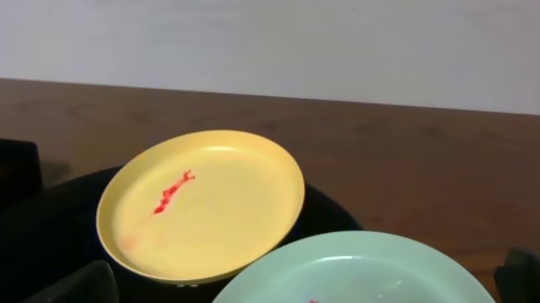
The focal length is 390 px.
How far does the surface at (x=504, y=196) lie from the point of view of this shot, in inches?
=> approximately 15.6 inches
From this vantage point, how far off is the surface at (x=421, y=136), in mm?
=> approximately 514 millimetres
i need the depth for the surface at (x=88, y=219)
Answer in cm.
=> approximately 37.8 centimetres
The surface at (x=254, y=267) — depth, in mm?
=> approximately 290 millimetres
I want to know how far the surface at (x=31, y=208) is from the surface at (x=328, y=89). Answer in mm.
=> approximately 420 millimetres
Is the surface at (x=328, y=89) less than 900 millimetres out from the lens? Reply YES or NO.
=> YES
